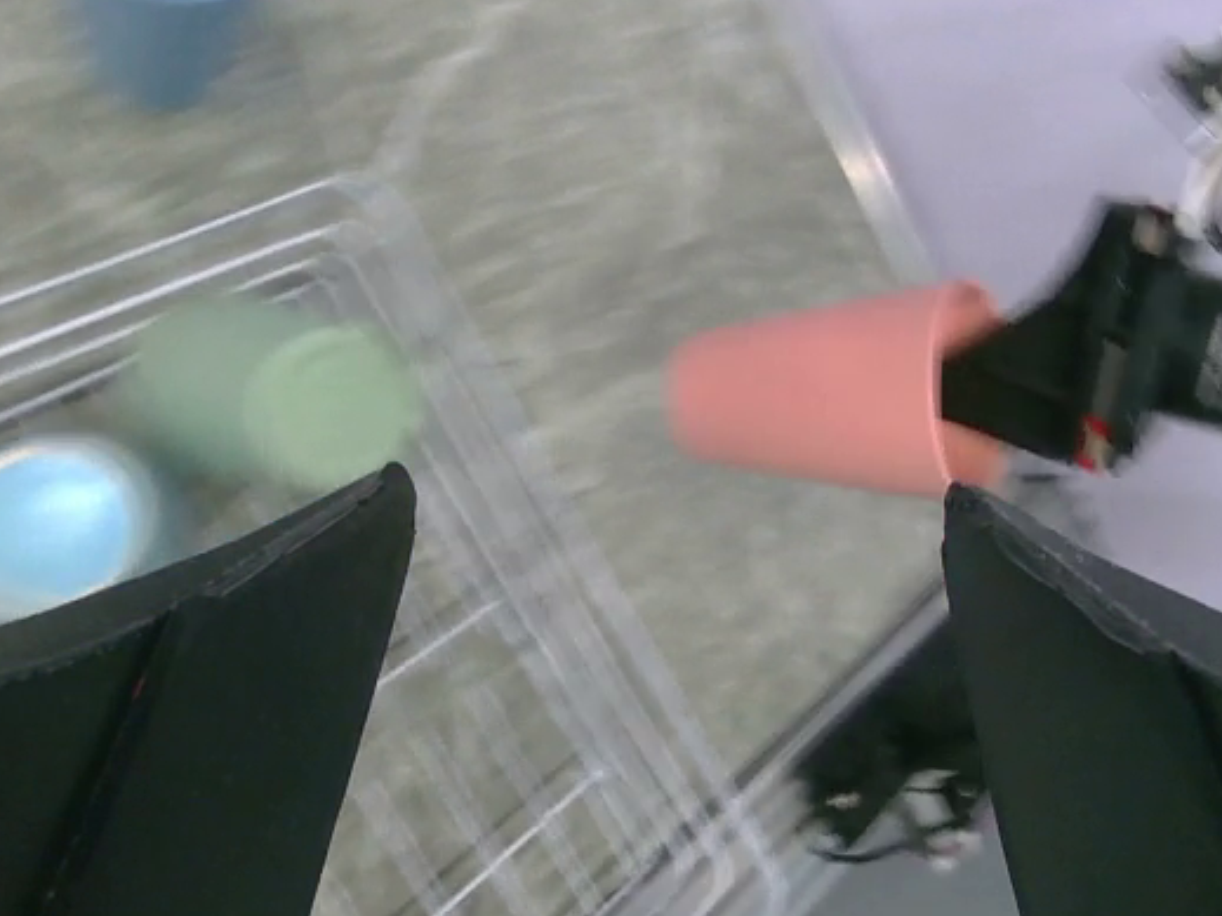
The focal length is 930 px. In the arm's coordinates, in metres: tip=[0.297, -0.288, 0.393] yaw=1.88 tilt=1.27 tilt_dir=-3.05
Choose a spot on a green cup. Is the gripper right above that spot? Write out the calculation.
Green cup: pixel (248, 389)
Where the gripper would land: (255, 625)
Offset right in the picture: about -0.040 m
Offset up in the picture: about 0.069 m
Picture right, in the arm's axes = (cos(yaw), sin(yaw)) = (cos(1.88), sin(1.88)) = (-0.304, 0.953)
Picture up, in the arm's axes = (-sin(yaw), cos(yaw)) = (-0.953, -0.304)
Move = offset right * picture right + offset up * picture up = -0.040 * (-0.304, 0.953) + 0.069 * (-0.953, -0.304) = (-0.054, -0.059) m
Goal = tip + move = (0.297, -0.288) + (-0.054, -0.059) = (0.243, -0.347) m
Distance to move = sqrt((-0.054)^2 + (-0.059)^2) = 0.080 m
Lined up (within 0.02 m)? 0.080 >= 0.02, so no
